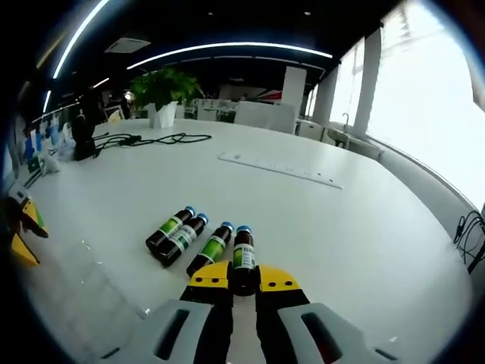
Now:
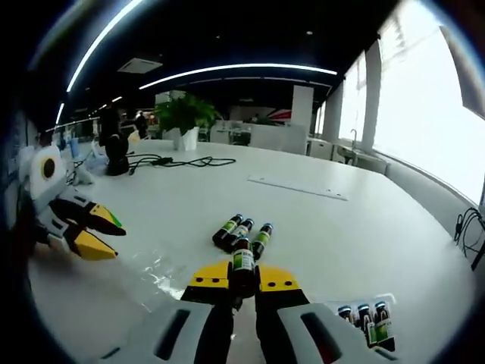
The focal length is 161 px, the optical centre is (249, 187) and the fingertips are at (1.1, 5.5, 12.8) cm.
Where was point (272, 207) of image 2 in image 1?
[250, 191]
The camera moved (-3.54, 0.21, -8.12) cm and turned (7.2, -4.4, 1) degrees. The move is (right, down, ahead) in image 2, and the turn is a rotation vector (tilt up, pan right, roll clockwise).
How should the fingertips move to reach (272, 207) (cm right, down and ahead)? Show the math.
In image 1: (250, 191)
Lens distortion: small
With the camera's turn undone = (250, 191) rotated by (-7.2, 4.4, -1) degrees = (263, 211)
Shift in x = 263 − 272 = -9 px, too small to triangulate
Depth ≈ 32.6 cm
Right of the camera = (x − centre x) × depth / focal length = (272 − 249) × 32.6 / 161 = 4.7 cm
Down from the camera = (y − centre y) × depth / focal length = (207 − 187) × 32.6 / 161 = 4.0 cm
From the fingertips = (right, down, depth) − fingertips = (4.7, 4.0, 32.6) − (1.1, 5.5, 12.8) = (3.6, -1.5, 19.8) cm
Between the fingers? no
